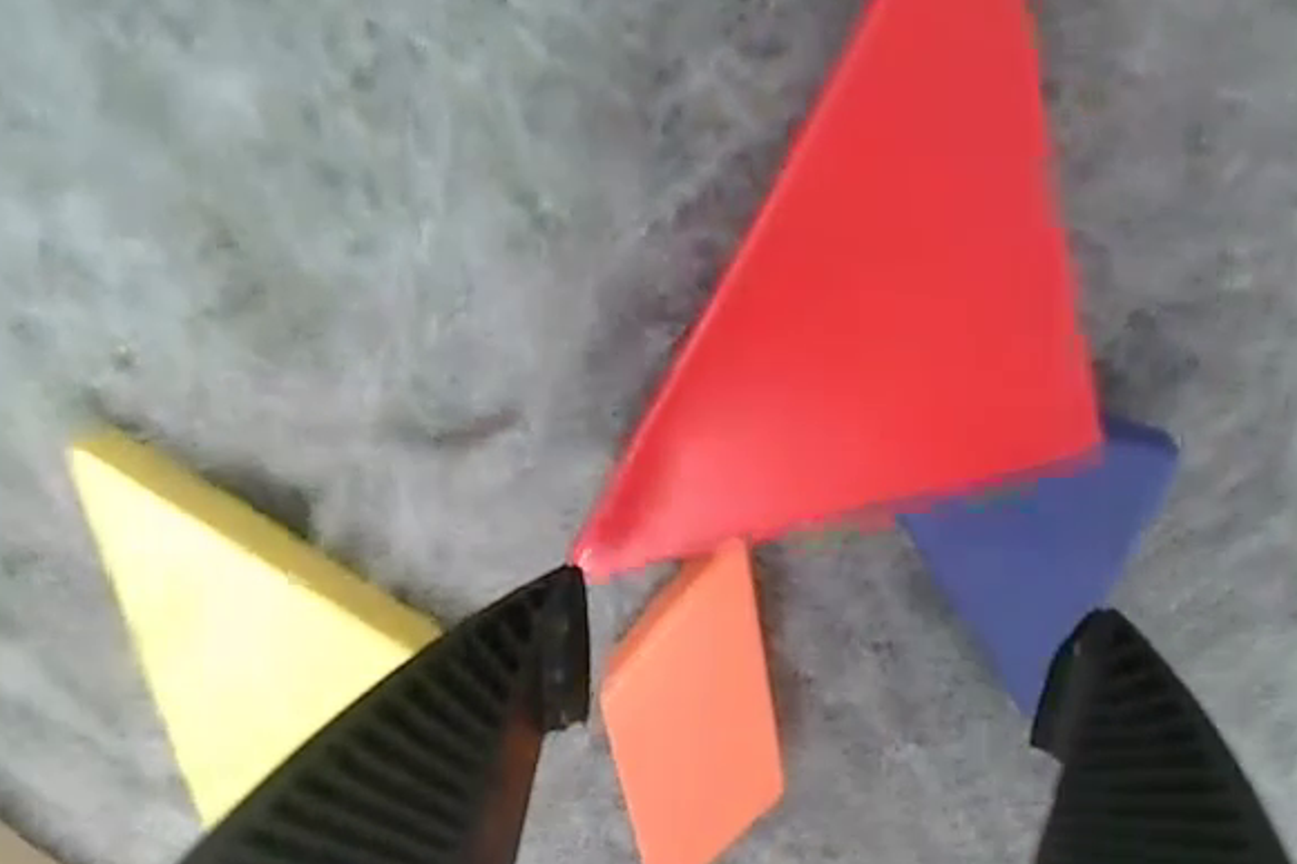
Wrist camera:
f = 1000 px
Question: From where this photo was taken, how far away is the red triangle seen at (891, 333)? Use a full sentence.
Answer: The picture puts the red triangle seen at (891, 333) at a depth of 123 millimeters.

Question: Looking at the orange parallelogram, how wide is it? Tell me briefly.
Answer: Width-wise, the orange parallelogram comes in at 26 millimeters.

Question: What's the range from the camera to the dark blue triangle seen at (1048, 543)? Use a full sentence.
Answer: The distance from the camera to the dark blue triangle seen at (1048, 543) comes out to 137 millimeters.

